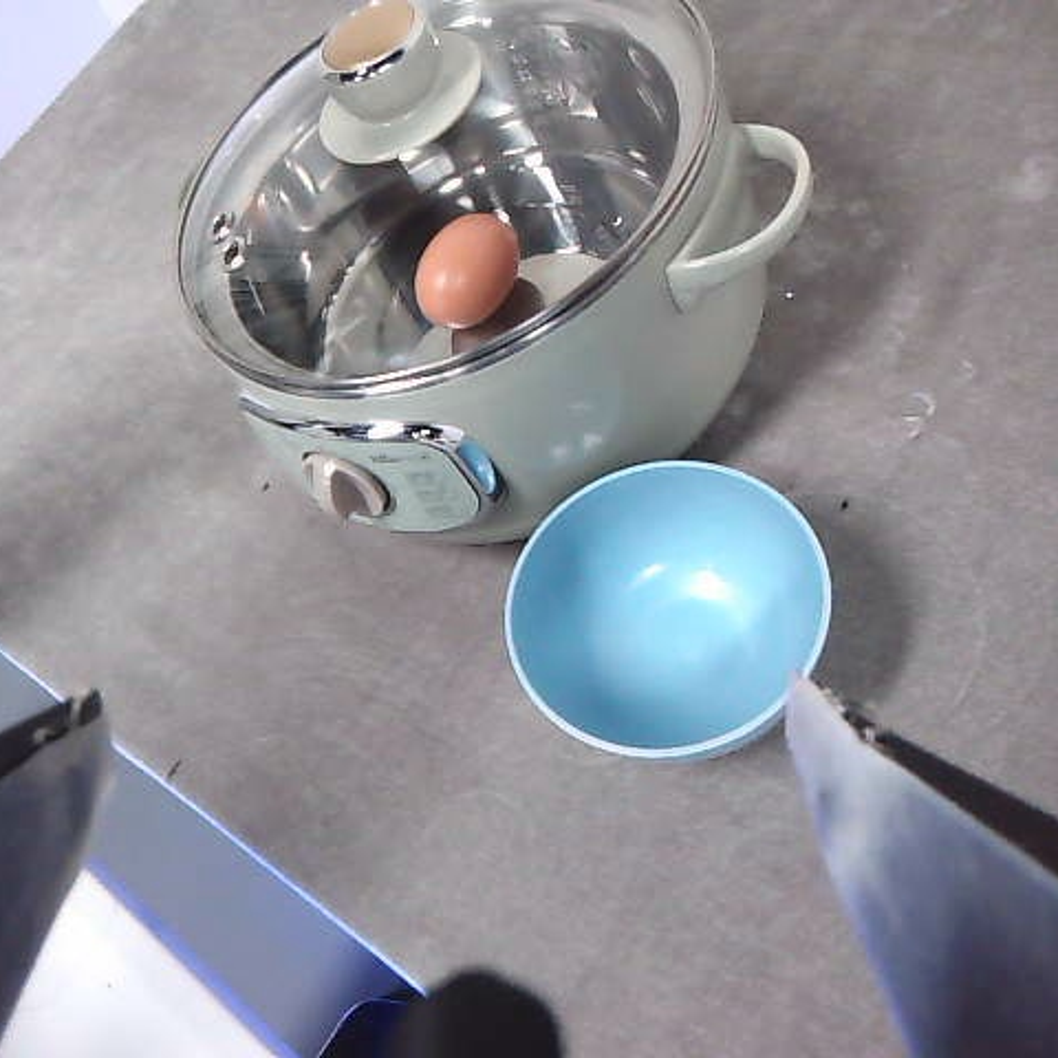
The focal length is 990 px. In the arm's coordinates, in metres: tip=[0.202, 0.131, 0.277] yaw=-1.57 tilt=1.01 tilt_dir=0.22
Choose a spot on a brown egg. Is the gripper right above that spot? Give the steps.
Brown egg: pixel (466, 265)
Going straight down, the gripper lands at: (707, 1026)
Offset right in the image ≈ -0.055 m
Offset up in the image ≈ 0.296 m
Image right, in the arm's axes = (cos(yaw), sin(yaw)) = (cos(-1.57), sin(-1.57)) = (0.001, -1.000)
Image up, in the arm's axes = (-sin(yaw), cos(yaw)) = (1.000, 0.001)
Move = offset right · image right + offset up · image up = -0.055 · (0.001, -1.000) + 0.296 · (1.000, 0.001) = (0.296, 0.055) m
Goal = tip + move = (0.202, 0.131) + (0.296, 0.055) = (0.498, 0.186) m
Distance to move = √(0.296² + 0.055²) = 0.301 m
Lined up (within 0.02 m)? 0.301 ≥ 0.02, so no
